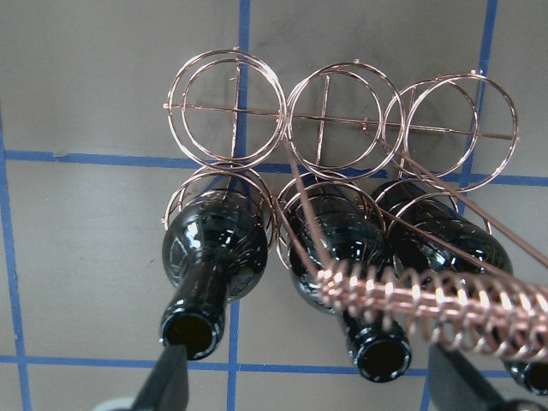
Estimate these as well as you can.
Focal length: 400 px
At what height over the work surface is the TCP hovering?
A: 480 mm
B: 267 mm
B
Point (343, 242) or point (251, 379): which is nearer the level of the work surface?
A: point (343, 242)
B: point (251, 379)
B
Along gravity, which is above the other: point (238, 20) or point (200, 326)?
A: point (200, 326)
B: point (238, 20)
A
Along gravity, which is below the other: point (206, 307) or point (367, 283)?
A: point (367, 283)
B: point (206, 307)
B
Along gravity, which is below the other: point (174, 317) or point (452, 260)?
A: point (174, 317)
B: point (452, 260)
B
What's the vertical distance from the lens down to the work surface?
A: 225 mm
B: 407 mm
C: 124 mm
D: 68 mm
B
